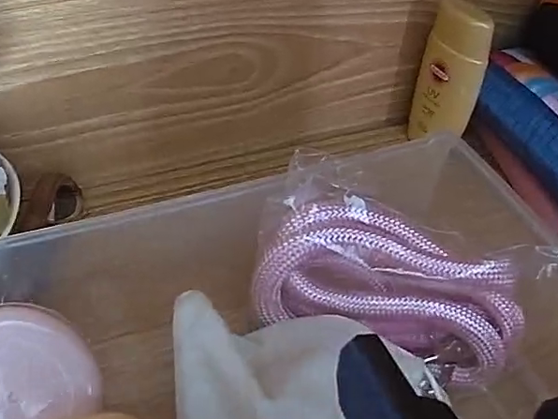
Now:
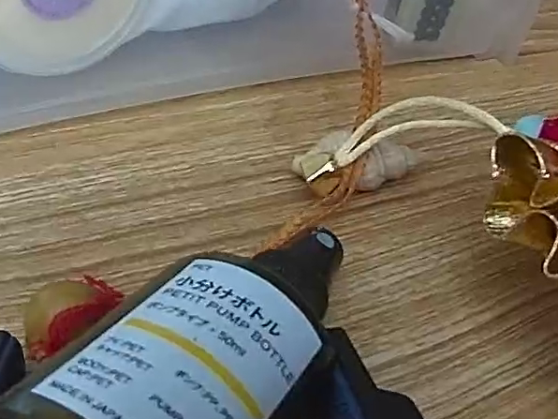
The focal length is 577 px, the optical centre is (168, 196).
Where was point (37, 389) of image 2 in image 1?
out of view
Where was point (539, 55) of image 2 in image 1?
out of view
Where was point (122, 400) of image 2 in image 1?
out of view
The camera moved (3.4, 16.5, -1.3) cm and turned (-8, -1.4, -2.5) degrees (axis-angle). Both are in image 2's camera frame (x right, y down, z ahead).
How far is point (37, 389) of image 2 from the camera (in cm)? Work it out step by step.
Match in image 1: out of view, so can't triangulate
Depth by eye ≈ 7.3 cm
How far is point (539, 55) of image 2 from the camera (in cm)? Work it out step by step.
Match in image 1: out of view, so can't triangulate
Depth by eye ≈ 21.9 cm
